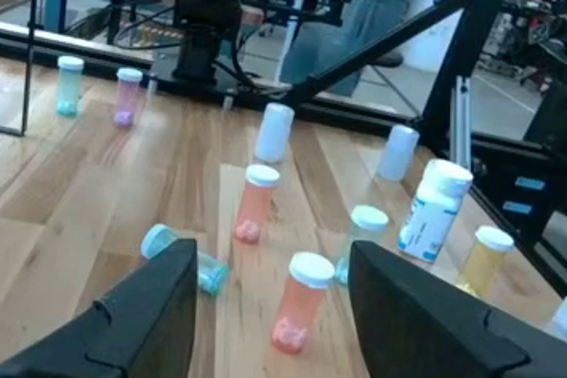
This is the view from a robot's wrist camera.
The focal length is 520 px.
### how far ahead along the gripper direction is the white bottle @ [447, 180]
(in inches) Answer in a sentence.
The forward distance from the fingertips along the tool axis to the white bottle @ [447, 180] is 12.7 inches.

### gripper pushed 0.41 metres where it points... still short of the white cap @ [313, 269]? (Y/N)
N

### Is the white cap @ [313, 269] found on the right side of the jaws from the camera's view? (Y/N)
Y

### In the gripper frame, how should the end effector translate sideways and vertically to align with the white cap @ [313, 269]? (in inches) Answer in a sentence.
It's 1.4 inches to the right and 4.0 inches down in the gripper's frame.

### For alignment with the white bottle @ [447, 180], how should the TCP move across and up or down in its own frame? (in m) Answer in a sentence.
Move the gripper 0.171 metres to the right and 0.100 metres down.

